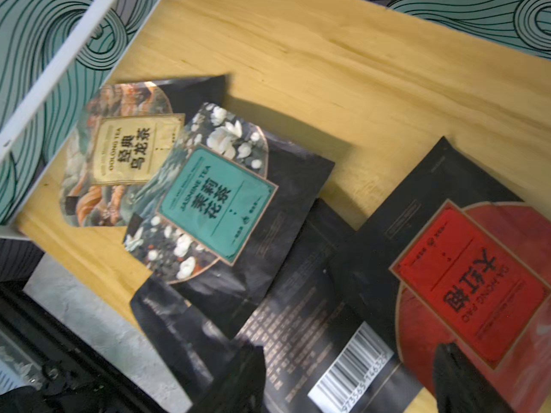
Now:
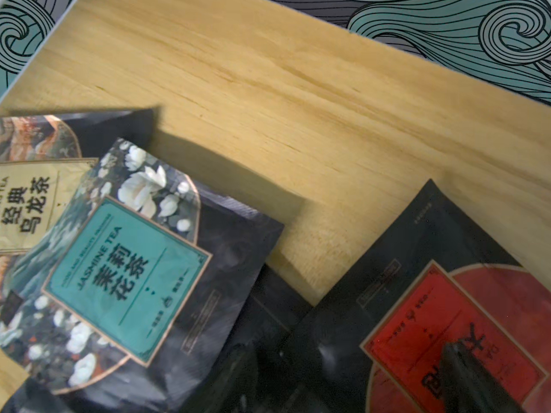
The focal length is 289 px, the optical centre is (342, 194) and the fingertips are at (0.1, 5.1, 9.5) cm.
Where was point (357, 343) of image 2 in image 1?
[386, 266]
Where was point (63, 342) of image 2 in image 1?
[171, 249]
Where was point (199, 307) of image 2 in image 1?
[270, 224]
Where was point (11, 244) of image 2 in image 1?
[124, 176]
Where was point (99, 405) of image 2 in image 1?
[199, 293]
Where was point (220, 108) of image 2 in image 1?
[277, 74]
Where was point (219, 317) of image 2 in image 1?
[284, 231]
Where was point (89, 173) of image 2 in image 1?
[184, 128]
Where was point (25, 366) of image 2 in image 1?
[146, 265]
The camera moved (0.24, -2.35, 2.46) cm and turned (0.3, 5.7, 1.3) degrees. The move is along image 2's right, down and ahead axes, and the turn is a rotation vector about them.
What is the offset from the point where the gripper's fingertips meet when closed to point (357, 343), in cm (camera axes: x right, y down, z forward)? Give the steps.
Same point in image 1: (386, 266)
Lens distortion: small
Corrected for the turn = (386, 266) rotated by (-0.3, -5.7, -1.3) degrees = (359, 266)
Parallax in y = 266 − 343 = -77 px
Pixels from centre = 266 − 194 = 72 px
Depth = (focal length × move down − pixels from centre × move ahead) ÷ parallax = (289 × (-2.35) − 72 × 2.46) ÷ (-77) = (-679.15 − 177.12) ÷ (-77) = -856.27 ÷ (-77) = 11.1 cm
Right of the camera ≈ 0.6 cm
Down from the camera ≈ 5.4 cm
From the fingertips = (right, down, depth) − fingertips = (0.6, 5.4, 11.1) − (0.1, 5.1, 9.5) = (0.5, 0.3, 1.6) cm
Between the fingers? maybe
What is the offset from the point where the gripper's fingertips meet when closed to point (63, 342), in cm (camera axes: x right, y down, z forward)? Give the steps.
Same point in image 1: (171, 249)
Lens distortion: small
Corrected for the turn = (171, 249) rotated by (-0.3, -5.7, -1.3) degrees = (131, 259)
Parallax in y = 259 − 342 = -83 px
Pixels from centre = 259 − 194 = 65 px
Depth = (focal length × move down − pixels from centre × move ahead) ÷ parallax = (289 × (-2.35) − 65 × 2.46) ÷ (-83) = (-679.15 − 159.9) ÷ (-83) = -839.05 ÷ (-83) = 10.1 cm
Right of the camera ≈ -9.8 cm
Down from the camera ≈ 4.8 cm
From the fingertips = (right, down, depth) − fingertips = (-9.8, 4.8, 10.1) − (0.1, 5.1, 9.5) = (-9.9, -0.3, 0.6) cm
Between the fingers? no
